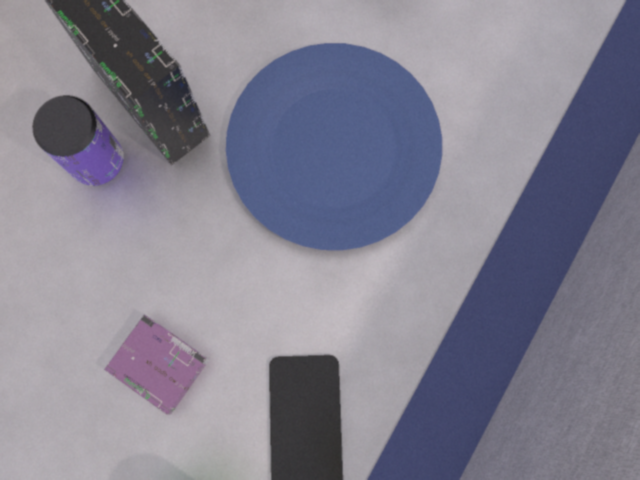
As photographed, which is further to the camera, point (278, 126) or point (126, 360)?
point (278, 126)

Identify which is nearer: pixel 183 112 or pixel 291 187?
pixel 183 112

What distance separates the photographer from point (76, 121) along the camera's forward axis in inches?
32.86

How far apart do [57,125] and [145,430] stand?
33.8cm

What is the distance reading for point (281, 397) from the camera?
2.923 ft

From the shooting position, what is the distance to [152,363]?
87.9 centimetres

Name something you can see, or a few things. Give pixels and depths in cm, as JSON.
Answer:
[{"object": "box", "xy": [136, 71], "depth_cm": 75.7}]

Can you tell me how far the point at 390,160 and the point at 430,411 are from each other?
0.74 meters

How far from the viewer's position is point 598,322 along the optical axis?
1.18m

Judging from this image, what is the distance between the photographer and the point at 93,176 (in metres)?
0.91

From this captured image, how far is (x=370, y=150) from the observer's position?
94.9cm

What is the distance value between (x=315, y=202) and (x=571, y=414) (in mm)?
447

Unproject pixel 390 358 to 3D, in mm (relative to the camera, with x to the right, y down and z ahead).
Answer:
(78, 131, 906)

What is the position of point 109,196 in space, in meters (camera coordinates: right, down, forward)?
(-0.243, -0.050, 0.945)

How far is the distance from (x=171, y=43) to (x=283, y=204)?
24.3cm

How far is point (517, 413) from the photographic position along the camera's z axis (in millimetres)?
1363

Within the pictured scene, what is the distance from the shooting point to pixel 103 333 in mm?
914

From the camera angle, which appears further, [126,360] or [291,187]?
[291,187]
